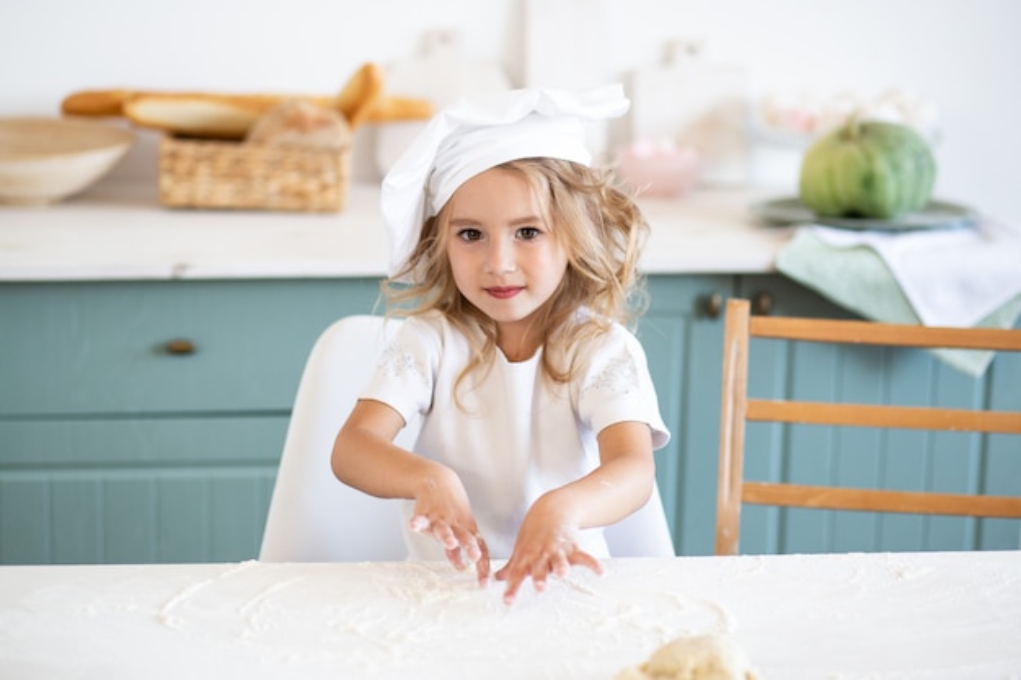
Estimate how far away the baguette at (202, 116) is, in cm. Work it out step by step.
Edges: (123, 102), (273, 105)
Actual size: about 25.4 cm
Size in pixels = sqrt((273 - 123)^2 + (105 - 102)^2) = 150 px
Focal length: about 1420 px
Distance = focal length * actual size / size in pixels = 1420 * 25.4 / 150 = 240.5 cm
